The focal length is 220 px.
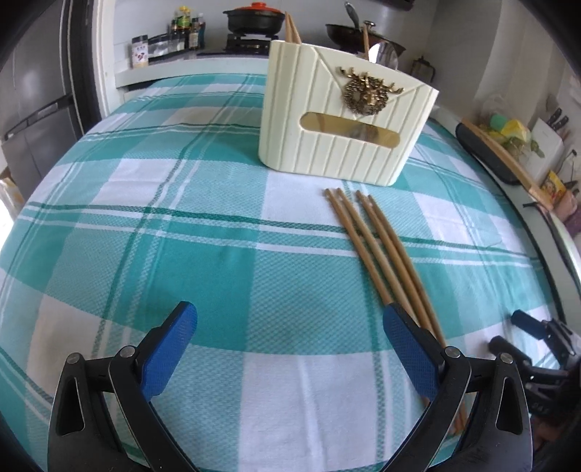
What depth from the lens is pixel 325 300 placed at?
0.139 metres

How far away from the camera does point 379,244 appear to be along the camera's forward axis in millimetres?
176

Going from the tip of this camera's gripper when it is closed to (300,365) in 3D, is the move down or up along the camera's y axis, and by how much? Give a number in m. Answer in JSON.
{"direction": "down", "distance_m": 0.035}

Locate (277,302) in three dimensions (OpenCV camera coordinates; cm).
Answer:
(-0.6, 3.8, 13.4)

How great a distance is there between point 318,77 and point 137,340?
220 millimetres

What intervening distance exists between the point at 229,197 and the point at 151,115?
0.270 metres

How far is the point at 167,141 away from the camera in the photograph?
23.0cm

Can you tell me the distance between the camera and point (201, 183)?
0.622 ft

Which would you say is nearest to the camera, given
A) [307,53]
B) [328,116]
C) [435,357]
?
[435,357]

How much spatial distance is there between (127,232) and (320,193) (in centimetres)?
17.2

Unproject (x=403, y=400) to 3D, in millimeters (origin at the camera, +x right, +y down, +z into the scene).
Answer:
(71, 100, 99)

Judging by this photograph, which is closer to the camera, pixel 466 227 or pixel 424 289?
pixel 424 289

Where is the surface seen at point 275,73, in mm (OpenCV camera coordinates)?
(-10, -133, 143)

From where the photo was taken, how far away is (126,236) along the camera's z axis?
14.2cm

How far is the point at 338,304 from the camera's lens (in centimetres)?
13.8

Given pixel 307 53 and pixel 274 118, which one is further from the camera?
pixel 274 118

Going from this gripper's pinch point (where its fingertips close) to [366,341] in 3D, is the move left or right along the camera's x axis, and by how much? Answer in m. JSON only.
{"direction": "right", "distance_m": 0.049}

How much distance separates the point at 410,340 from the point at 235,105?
1.276 feet

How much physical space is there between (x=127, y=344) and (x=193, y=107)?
1.187 feet

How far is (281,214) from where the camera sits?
0.591 ft

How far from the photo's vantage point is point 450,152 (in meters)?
0.384

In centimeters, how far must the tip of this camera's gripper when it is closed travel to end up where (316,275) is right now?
2.9

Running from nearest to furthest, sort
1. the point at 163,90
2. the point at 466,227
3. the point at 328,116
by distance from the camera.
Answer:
1. the point at 328,116
2. the point at 466,227
3. the point at 163,90

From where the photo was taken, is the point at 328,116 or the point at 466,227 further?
the point at 466,227

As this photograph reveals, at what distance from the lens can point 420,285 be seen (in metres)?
0.151

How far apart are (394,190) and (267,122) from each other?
156 mm

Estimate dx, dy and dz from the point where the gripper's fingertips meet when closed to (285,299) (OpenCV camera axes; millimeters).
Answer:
(-2, 2, 6)
